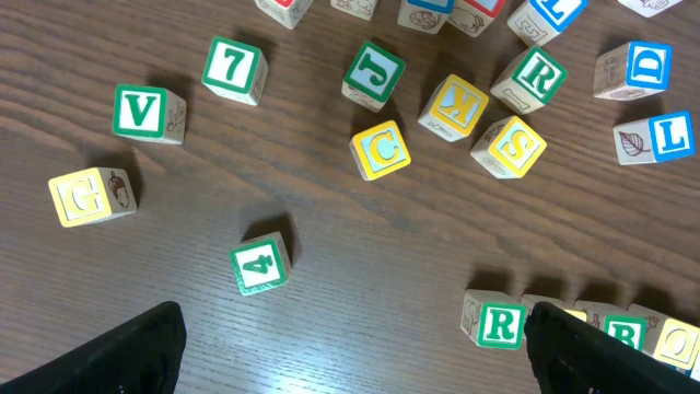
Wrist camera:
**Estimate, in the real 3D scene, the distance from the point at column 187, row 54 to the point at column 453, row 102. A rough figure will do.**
Estimated: 18 cm.

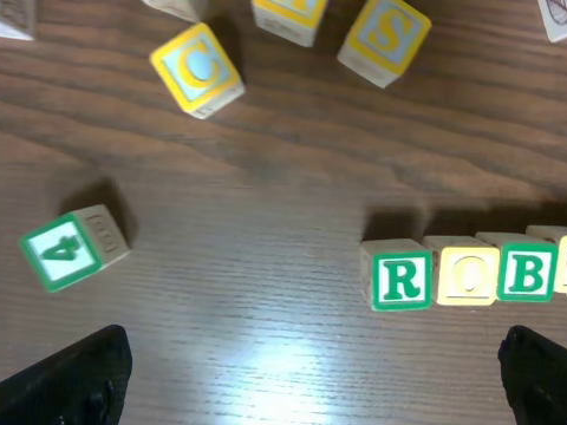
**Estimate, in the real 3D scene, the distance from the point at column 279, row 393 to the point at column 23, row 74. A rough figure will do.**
Estimated: 22 cm.

